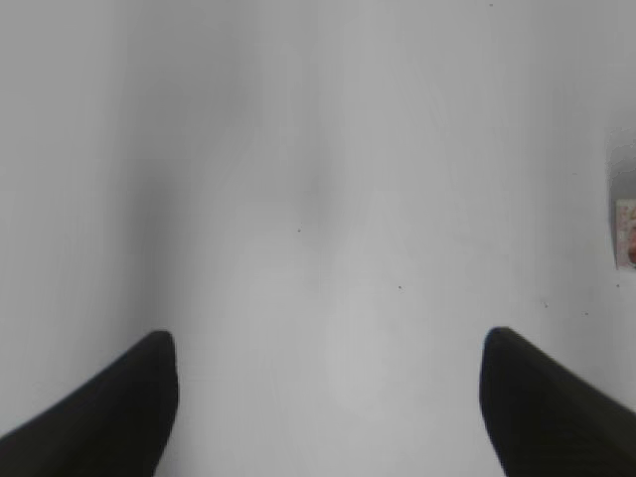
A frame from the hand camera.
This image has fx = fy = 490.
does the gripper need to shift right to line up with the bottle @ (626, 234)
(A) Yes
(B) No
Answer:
A
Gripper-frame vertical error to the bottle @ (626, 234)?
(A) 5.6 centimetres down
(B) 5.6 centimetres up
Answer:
A
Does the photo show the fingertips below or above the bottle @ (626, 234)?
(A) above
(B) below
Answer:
B
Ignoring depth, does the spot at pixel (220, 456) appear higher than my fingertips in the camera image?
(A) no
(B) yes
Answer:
A
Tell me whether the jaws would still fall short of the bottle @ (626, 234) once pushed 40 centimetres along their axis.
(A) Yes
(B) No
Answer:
B
